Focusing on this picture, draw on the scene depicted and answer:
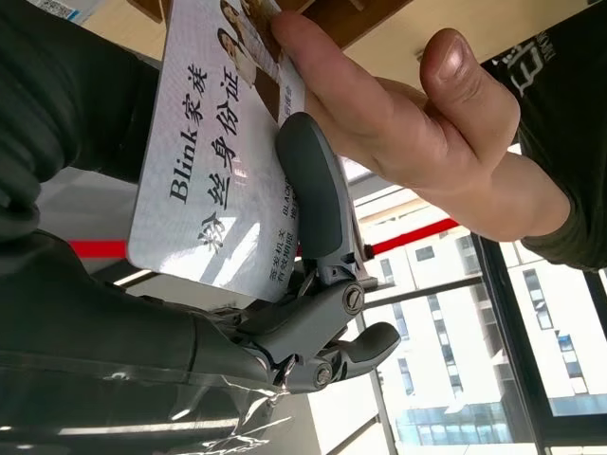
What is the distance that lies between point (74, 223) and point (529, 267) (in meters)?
3.595

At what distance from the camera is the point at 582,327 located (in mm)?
2953

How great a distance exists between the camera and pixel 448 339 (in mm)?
3599

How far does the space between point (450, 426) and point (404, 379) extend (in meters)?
0.553

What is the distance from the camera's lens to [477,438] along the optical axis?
3363 millimetres

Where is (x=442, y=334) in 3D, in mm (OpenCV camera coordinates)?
(1266, 971, 3635)

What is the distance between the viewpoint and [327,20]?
0.253 metres

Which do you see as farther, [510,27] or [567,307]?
[567,307]

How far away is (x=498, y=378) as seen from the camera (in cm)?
331.3

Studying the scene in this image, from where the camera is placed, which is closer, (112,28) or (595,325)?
(112,28)

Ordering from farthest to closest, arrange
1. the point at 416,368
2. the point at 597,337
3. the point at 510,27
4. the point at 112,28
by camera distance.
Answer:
the point at 416,368, the point at 597,337, the point at 510,27, the point at 112,28

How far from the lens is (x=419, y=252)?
385.2 centimetres

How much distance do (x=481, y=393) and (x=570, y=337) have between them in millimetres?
872

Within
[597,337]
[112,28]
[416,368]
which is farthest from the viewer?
[416,368]

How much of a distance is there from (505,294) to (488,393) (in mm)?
868

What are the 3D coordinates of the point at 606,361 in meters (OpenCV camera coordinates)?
(2.222, 0.985, 2.840)

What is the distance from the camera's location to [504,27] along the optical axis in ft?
1.717

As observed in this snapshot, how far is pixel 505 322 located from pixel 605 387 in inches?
30.99

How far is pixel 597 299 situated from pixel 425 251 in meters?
1.411

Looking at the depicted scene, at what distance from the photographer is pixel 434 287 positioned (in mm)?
3727

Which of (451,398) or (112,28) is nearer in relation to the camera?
(112,28)

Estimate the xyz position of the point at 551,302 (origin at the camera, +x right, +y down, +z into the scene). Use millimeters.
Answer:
(1959, 596, 3099)

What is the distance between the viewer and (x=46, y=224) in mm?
3027
